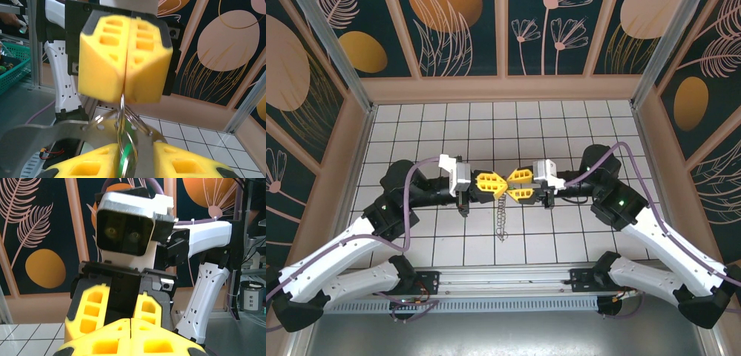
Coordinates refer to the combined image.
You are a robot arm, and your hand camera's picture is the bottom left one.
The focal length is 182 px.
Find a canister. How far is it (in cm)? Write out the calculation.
Pixel: (249, 309)
Endpoints: (249, 312), (252, 281)
Size in the image = √((252 - 249)² + (312 - 281)²) = 31 px
Actual size ≈ 12.3 cm
Distance = focal length × actual size / size in the image = 182 × 12.3 / 31 = 72.2 cm
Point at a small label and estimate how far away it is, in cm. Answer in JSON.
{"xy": [251, 297], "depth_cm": 70.1}
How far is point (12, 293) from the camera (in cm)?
83.0
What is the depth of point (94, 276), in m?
0.157
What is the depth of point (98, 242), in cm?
15.0
